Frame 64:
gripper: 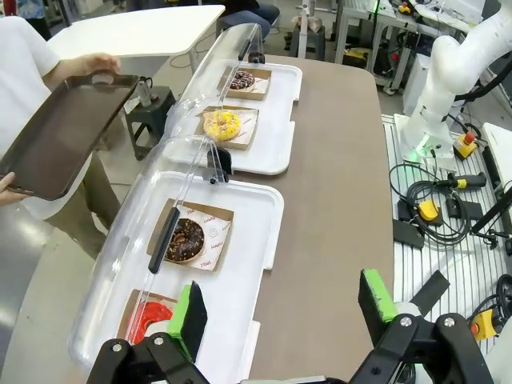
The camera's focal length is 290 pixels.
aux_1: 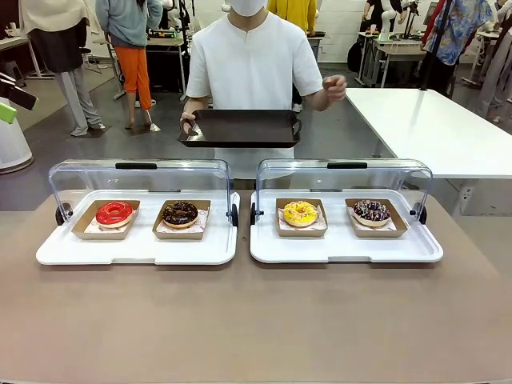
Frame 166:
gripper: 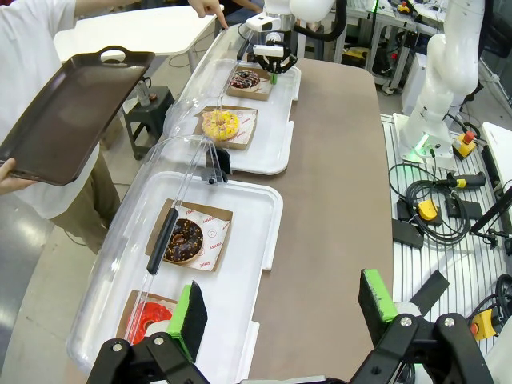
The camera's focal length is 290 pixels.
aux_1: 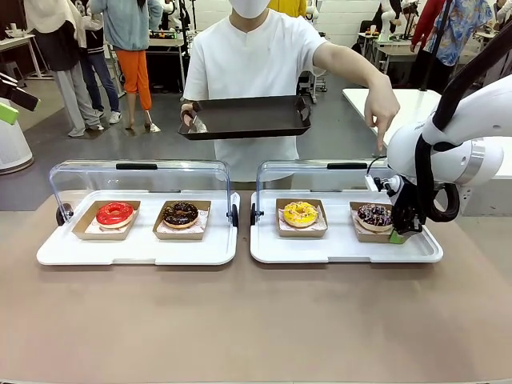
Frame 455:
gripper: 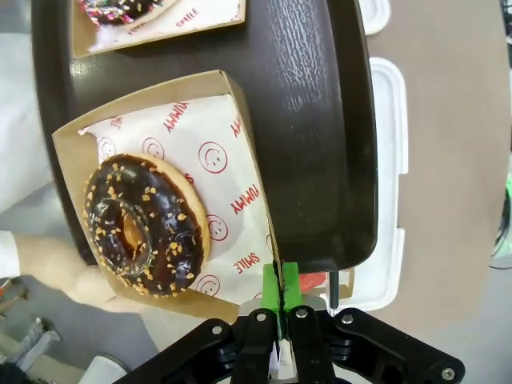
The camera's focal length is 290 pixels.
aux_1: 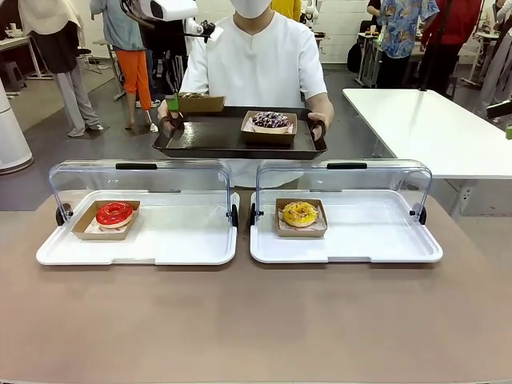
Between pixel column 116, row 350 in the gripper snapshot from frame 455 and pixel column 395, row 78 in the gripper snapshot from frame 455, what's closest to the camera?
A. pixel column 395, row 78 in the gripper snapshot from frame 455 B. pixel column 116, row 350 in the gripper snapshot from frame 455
A
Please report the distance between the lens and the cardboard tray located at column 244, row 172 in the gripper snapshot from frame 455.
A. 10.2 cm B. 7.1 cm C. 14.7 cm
C
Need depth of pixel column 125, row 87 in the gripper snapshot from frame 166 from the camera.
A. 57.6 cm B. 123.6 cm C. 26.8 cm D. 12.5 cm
A
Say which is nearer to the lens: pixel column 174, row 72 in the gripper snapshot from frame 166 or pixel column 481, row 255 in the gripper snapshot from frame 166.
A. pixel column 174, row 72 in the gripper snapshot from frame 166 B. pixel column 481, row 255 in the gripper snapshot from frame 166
B
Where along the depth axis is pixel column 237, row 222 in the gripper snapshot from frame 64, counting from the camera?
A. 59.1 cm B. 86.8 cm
A
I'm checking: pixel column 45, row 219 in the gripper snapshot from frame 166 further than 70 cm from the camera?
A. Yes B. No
A
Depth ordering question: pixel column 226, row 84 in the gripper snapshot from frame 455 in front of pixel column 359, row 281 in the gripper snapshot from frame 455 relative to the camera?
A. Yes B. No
A
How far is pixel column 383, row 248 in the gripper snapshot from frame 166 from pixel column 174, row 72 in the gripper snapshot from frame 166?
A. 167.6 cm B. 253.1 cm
B
